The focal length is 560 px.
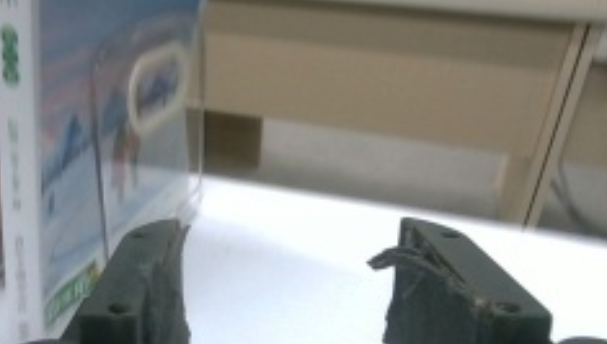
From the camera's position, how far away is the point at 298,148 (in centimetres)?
242.6

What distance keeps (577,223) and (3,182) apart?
2029 mm

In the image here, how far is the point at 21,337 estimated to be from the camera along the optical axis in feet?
0.848

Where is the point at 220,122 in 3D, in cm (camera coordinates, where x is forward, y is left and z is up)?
(211.1, 31.3, 18.0)

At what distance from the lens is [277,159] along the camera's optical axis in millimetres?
2317

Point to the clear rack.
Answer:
[145,120]

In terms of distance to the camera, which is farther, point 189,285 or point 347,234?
point 347,234

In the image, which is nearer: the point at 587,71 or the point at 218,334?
the point at 218,334

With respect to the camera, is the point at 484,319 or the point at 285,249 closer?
the point at 484,319

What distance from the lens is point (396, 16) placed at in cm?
150.8

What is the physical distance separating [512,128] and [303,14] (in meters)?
0.628

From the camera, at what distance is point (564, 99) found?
1.497 meters

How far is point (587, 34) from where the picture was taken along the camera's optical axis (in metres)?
1.428

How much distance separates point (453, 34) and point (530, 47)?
0.605 feet

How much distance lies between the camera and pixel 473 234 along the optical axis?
43.5cm

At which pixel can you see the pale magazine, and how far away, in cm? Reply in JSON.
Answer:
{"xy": [81, 96], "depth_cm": 25.2}

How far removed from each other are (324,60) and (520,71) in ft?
1.624

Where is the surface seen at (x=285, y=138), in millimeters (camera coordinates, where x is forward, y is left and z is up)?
(2518, 87, 143)

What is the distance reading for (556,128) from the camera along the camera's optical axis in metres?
1.524
